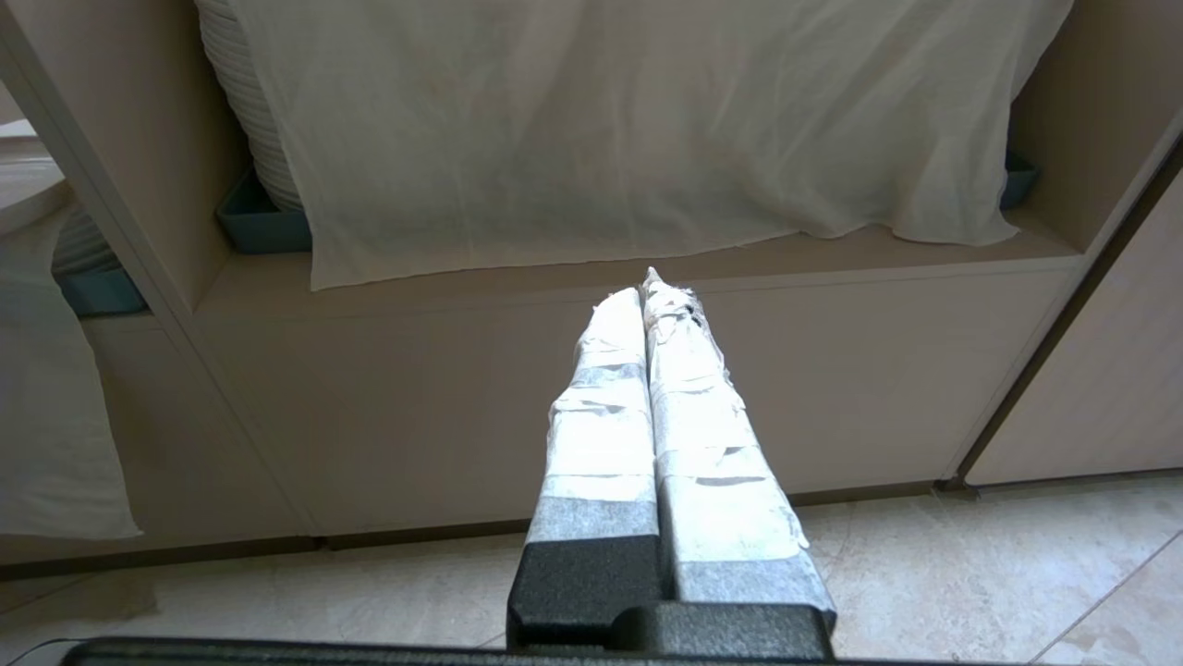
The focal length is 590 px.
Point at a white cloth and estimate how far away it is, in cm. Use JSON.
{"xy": [519, 132], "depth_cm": 50.5}
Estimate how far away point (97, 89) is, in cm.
40.7
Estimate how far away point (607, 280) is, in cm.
52.1
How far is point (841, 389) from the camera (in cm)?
62.4
